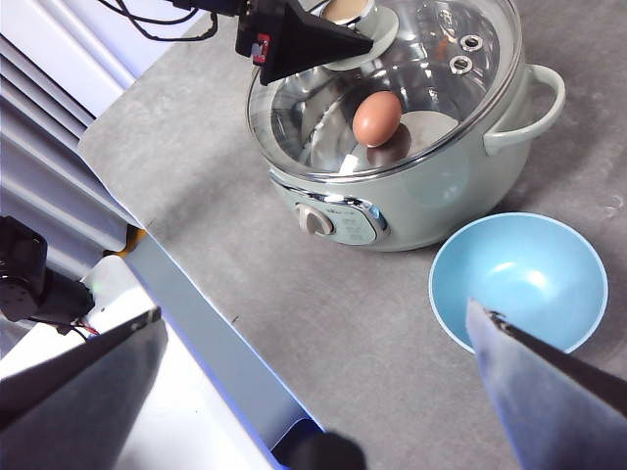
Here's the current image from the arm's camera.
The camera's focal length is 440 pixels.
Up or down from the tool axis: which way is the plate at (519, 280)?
down
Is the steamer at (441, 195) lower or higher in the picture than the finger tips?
higher
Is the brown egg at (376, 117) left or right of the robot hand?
right
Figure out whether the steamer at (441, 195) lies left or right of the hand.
right
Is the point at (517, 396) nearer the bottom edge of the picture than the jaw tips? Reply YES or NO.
YES
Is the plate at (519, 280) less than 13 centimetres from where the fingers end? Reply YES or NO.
NO
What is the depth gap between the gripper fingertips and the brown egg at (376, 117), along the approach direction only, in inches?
approx. 12.4 inches
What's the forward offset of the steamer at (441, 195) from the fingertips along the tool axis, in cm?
approx. 21.7 centimetres
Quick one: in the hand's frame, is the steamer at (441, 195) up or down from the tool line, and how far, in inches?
1.0 inches down
